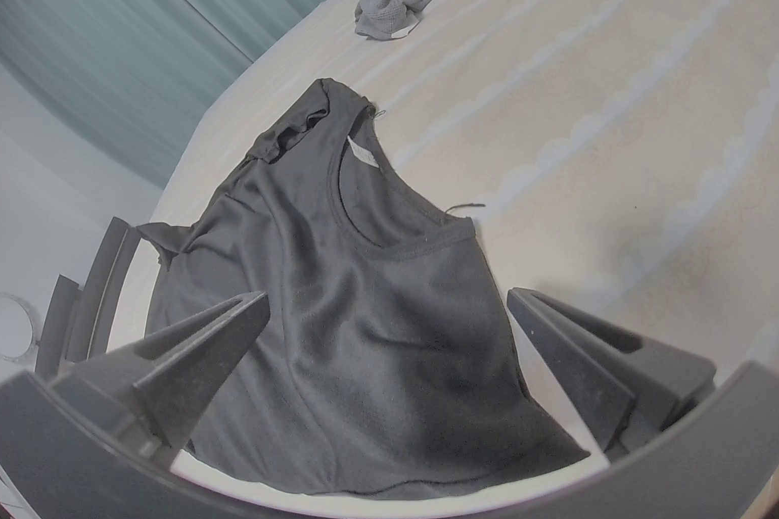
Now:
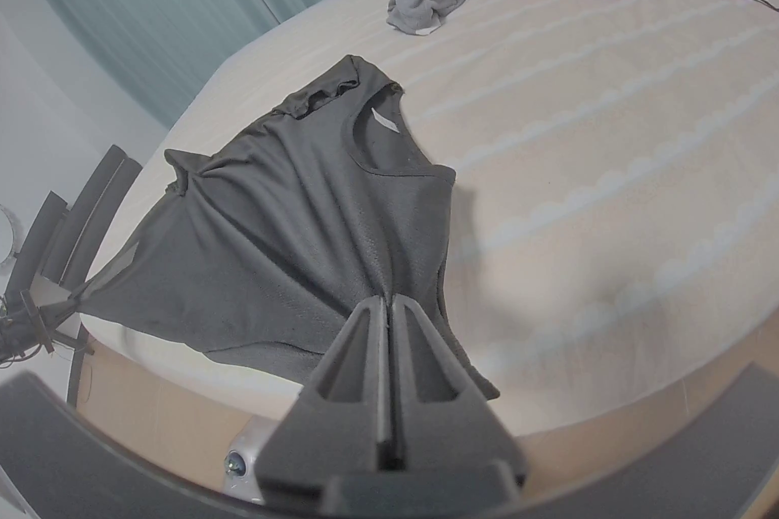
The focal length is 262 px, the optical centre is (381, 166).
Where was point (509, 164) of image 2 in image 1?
[568, 189]
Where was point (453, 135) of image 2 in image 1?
[474, 159]
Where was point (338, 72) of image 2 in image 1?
[307, 101]
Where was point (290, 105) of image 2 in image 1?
[261, 148]
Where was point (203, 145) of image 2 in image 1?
[188, 211]
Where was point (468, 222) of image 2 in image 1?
hidden
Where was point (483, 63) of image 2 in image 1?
[485, 52]
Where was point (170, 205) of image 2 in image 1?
[162, 289]
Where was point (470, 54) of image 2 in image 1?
[465, 45]
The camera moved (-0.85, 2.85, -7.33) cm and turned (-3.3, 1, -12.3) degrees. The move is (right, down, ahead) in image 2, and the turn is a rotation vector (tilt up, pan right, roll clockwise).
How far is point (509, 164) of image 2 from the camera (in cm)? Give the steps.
In image 1: (568, 189)
Lens distortion: too large to triangulate
Depth: about 20.0 cm
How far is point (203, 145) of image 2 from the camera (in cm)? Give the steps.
In image 1: (188, 211)
Lens distortion: too large to triangulate
Depth: about 54.8 cm
